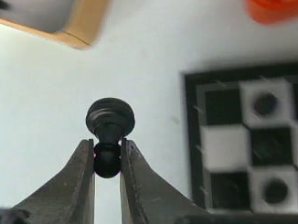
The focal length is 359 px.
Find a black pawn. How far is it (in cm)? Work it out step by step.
Pixel: (108, 124)
Opposite edges: (110, 98), (110, 177)
Apparent span = 177 - 98 = 79 px
Actual span ≈ 3.3 cm
Distance from the camera = focal length · actual span / apparent span = 359 · 3.3 / 79 = 15.0 cm
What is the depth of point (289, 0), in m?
0.257
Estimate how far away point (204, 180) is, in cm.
30.7
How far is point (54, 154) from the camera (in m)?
0.385
